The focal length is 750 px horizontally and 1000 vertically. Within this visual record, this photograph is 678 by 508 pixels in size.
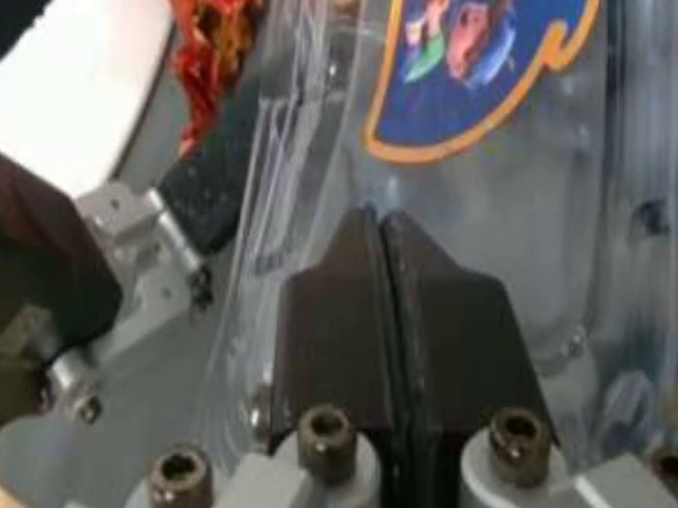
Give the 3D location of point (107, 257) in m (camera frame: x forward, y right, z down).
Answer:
(0.177, -0.055, 0.001)

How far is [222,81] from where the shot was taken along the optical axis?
0.256 meters

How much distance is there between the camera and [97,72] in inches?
11.54

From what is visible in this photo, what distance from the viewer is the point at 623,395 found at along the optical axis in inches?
5.20

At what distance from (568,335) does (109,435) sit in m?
0.184

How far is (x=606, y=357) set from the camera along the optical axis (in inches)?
5.37

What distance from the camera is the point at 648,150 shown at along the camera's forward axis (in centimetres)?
14.0

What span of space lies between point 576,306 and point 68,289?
10.3 centimetres

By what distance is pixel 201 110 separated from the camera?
26.1cm

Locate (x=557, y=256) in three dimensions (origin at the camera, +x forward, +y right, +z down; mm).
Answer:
(149, 43, 0)

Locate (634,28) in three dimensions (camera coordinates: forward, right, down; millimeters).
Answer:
(144, 57, -33)

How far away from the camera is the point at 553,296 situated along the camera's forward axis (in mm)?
148

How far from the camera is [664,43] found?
14.1cm

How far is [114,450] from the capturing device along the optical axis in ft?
0.873
